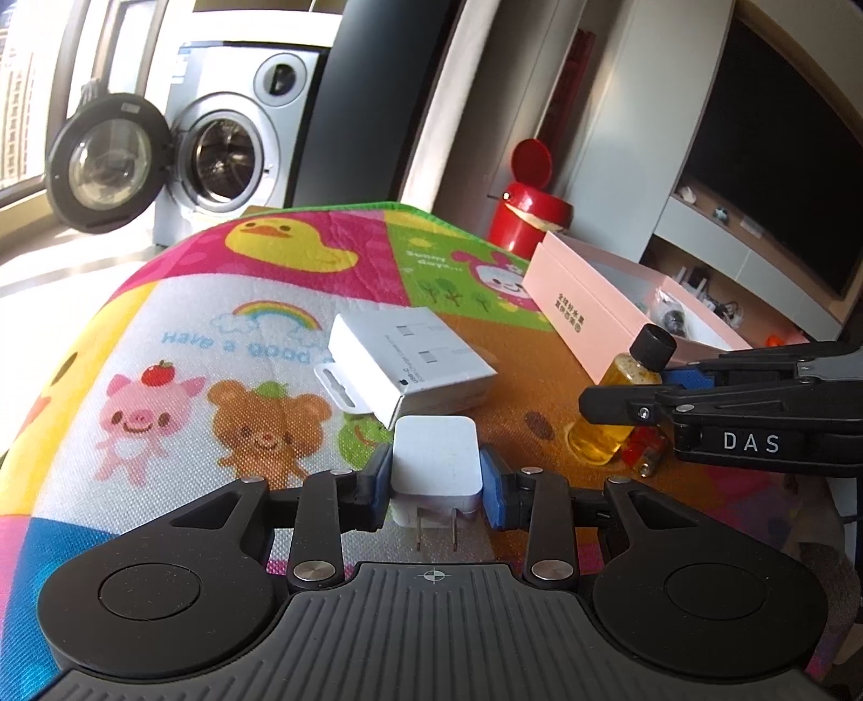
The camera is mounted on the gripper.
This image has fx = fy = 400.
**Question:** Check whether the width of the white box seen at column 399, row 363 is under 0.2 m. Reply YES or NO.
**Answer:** YES

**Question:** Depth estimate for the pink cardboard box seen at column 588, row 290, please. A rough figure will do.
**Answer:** 0.31 m from the camera.

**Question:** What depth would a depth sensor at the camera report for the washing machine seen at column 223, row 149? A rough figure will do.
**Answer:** About 1.19 m from the camera.

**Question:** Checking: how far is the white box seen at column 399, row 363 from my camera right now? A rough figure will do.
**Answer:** Estimated at 0.20 m.

